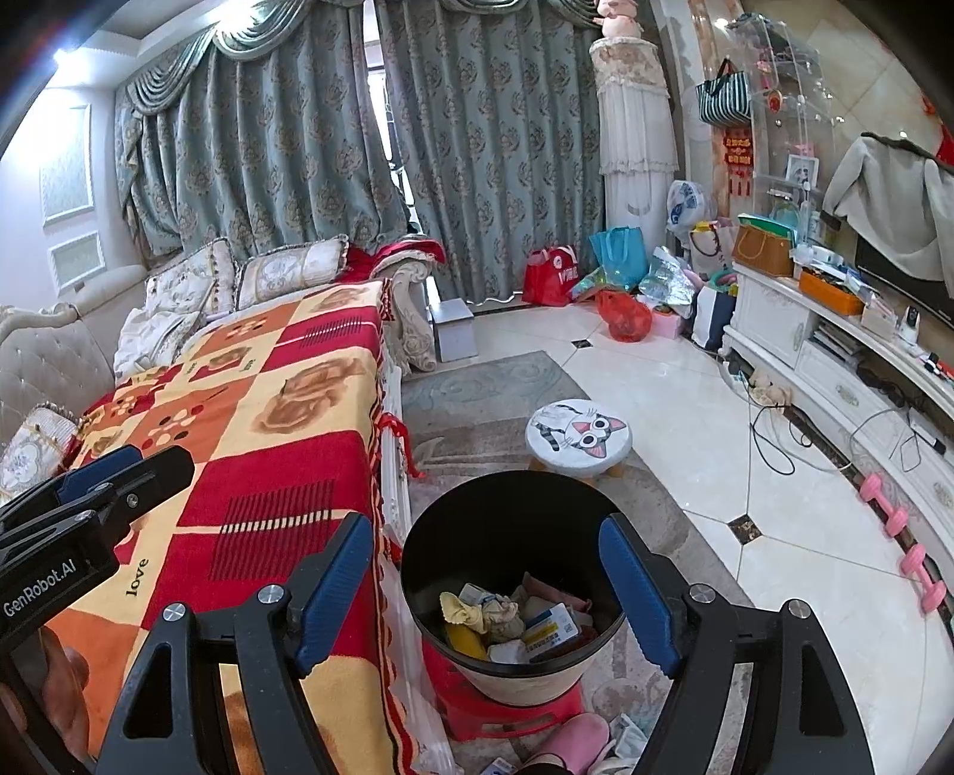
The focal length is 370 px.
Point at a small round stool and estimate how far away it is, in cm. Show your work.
Position in the image: (574, 437)
Opposite edges: (526, 427), (630, 449)
Size in the image = √((630 - 526)² + (449 - 427)²) = 106 px
Actual size ≈ 26.3 cm
Distance from the camera = focal length × actual size / size in the image = 370 × 26.3 / 106 = 91.8 cm
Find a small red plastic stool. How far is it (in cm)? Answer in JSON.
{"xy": [471, 716], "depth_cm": 37.8}
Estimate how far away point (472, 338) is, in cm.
159.2
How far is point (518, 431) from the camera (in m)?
1.17
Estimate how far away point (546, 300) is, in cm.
208.2
